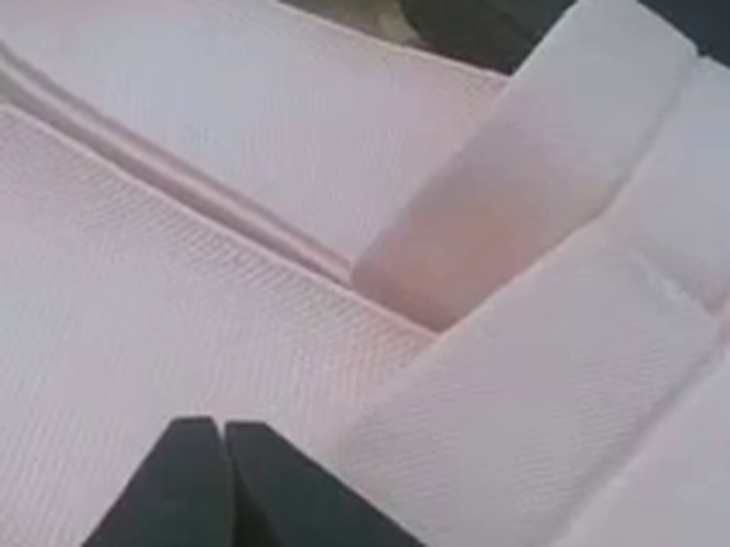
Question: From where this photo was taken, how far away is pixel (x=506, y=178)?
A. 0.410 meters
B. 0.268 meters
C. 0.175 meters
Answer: C

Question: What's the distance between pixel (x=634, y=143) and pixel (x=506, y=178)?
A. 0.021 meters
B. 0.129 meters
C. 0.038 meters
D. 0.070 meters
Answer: A

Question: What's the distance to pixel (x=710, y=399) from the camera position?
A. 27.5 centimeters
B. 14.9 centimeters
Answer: B

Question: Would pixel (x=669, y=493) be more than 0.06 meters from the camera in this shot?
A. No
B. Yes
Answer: B

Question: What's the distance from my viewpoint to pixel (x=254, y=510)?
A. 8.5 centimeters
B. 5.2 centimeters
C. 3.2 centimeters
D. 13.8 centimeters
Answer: A

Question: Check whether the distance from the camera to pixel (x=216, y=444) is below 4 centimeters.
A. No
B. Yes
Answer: A

